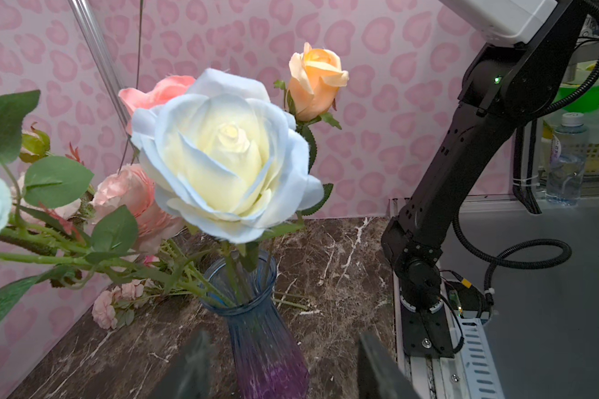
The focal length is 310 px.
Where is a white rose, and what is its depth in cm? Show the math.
Location: (220, 145)
Edges: (186, 92), (265, 230)
Span in pixels = sqrt((265 - 186)^2 + (230 - 92)^2) = 159 px
True span ≈ 7.0 cm
Depth = focal length * true span / span in pixels = 310 * 7.0 / 159 = 13.6 cm
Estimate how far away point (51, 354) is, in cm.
64.5
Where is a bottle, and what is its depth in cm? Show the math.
Location: (566, 169)
Edges: (560, 203), (574, 112)
Span in pixels = sqrt((574 - 560)^2 + (203 - 112)^2) = 92 px
True span ≈ 18.3 cm
Depth = focal length * true span / span in pixels = 310 * 18.3 / 92 = 61.7 cm
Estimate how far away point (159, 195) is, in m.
0.138
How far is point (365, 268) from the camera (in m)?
0.645
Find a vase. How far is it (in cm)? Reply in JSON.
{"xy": [269, 359], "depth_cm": 39.8}
